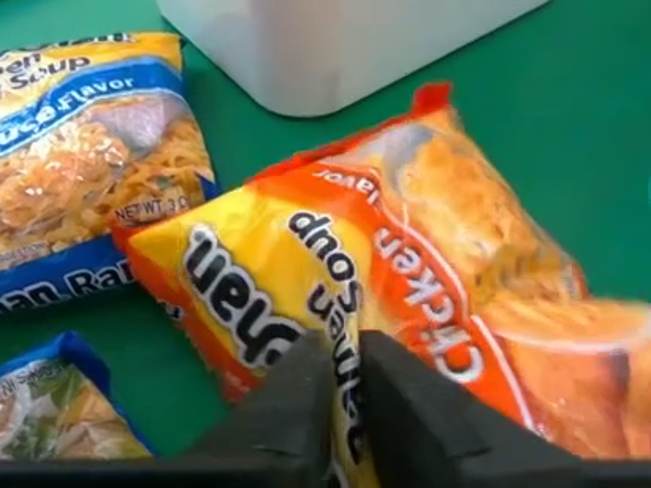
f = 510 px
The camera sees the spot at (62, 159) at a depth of 16 cm.
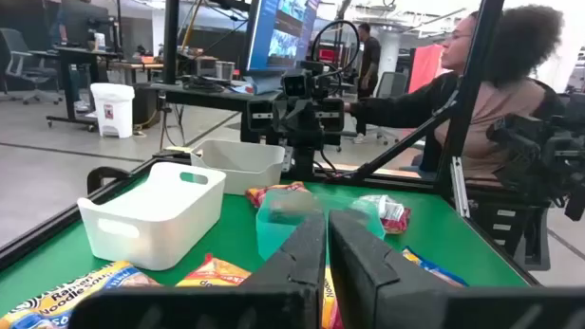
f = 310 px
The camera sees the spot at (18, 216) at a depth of 208 cm.
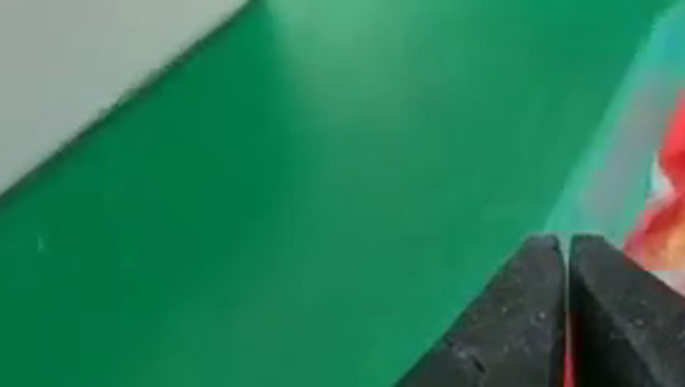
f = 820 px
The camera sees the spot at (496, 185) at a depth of 20 cm.
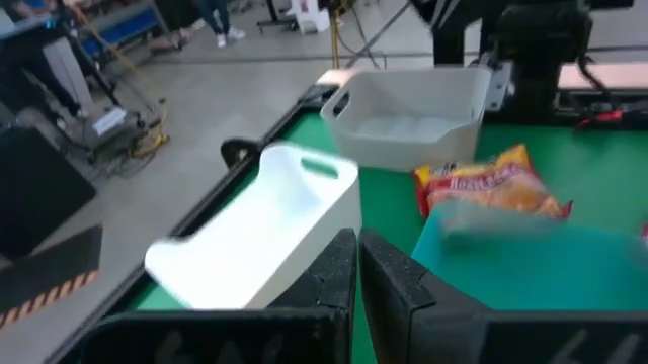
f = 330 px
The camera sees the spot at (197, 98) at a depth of 324 cm.
